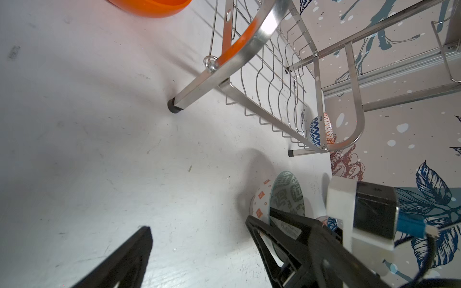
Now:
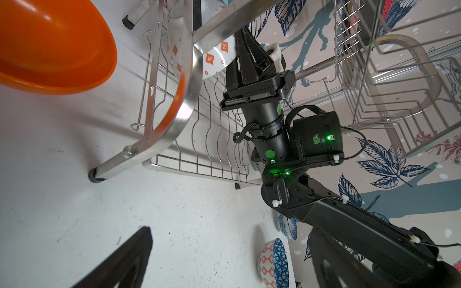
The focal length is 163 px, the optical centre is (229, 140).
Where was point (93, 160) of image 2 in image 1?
[171, 91]
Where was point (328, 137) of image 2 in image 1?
moved
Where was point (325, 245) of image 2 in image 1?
on the gripper
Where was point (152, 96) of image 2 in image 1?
[229, 20]
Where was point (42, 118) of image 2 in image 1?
[135, 46]
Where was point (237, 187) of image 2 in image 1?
[290, 154]
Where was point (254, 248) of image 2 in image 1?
hidden
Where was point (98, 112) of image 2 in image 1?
[174, 50]
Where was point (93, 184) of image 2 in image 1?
[171, 113]
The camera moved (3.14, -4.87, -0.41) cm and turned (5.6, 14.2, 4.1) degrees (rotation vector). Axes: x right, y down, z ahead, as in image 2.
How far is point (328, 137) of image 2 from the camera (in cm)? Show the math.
Same point in image 1: it moved, so can't triangulate
Depth by eye ≈ 22.4 cm
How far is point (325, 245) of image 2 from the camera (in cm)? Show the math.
Same point in image 1: it moves with the camera, so can't triangulate
Depth by eye ≈ 7.9 cm
